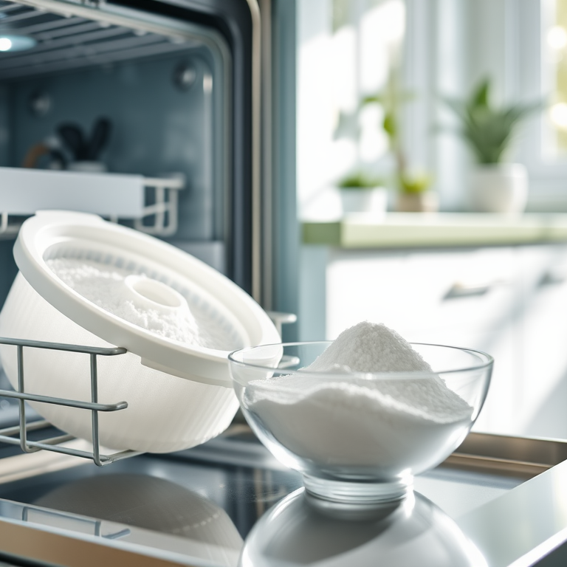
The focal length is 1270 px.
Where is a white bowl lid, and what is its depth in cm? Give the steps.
Position in the image: (140, 294)
Opposite edges: (21, 233), (279, 340)
Apparent size = sqrt((279 - 21)**2 + (340 - 233)**2) = 279 px
Actual size ~ 25.9 cm
Depth = focal length * actual size / apparent size = 1270 * 25.9 / 279 = 117.9 cm
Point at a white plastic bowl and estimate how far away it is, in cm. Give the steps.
Position in the image: (152, 359)
Opposite edges: (15, 257), (231, 418)
Apparent size = sqrt((231 - 15)**2 + (418 - 257)**2) = 269 px
Actual size ~ 23.9 cm
Depth = focal length * actual size / apparent size = 1270 * 23.9 / 269 = 112.8 cm
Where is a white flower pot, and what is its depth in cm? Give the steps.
Position in the image: (498, 188)
Opposite edges: (468, 194), (527, 183)
Apparent size = sqrt((527 - 468)**2 + (194 - 183)**2) = 60 px
Actual size ~ 11.5 cm
Depth = focal length * actual size / apparent size = 1270 * 11.5 / 60 = 243.4 cm
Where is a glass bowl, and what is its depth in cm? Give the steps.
Position in the image: (358, 416)
Opposite edges: (243, 411), (474, 420)
Apparent size = sqrt((474 - 243)**2 + (420 - 411)**2) = 231 px
Actual size ~ 18.1 cm
Depth = focal length * actual size / apparent size = 1270 * 18.1 / 231 = 99.5 cm
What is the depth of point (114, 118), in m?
1.622
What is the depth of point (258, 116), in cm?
148.9
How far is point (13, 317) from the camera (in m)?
1.154
